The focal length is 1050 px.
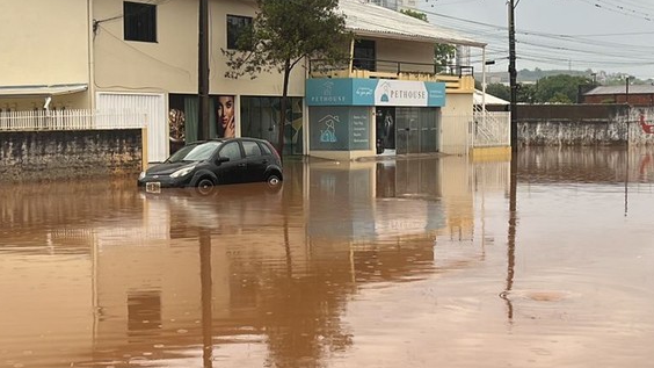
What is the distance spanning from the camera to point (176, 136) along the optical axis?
35100 millimetres

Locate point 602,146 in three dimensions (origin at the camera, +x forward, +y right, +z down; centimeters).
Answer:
(5912, 1550, -209)

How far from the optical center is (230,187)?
85.0 feet

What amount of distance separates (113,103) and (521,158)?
20233 millimetres

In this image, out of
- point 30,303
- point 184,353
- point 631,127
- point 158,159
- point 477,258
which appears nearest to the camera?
point 184,353

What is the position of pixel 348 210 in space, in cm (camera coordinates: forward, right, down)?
(2062, 42, 52)

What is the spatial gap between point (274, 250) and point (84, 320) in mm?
5014

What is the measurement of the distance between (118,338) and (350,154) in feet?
108

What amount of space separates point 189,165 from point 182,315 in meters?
15.5

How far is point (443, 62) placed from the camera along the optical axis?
173 feet

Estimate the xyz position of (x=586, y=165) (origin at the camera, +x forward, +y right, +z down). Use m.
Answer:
(39.93, 9.85, -0.71)

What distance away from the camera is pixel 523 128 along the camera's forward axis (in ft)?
203

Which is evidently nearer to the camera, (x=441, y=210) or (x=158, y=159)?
(x=441, y=210)

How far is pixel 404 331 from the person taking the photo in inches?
359

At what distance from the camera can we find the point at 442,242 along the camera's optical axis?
615 inches

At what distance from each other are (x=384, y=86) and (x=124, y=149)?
1571 centimetres

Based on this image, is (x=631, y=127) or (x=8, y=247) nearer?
(x=8, y=247)

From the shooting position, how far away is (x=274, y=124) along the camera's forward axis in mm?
40871

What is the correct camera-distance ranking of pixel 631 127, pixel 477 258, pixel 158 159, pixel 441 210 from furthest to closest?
pixel 631 127
pixel 158 159
pixel 441 210
pixel 477 258

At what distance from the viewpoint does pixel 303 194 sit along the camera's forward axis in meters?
24.5

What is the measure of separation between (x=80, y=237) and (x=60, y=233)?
0.66 m

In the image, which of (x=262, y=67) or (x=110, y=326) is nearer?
(x=110, y=326)

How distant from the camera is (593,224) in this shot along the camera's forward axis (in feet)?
58.6
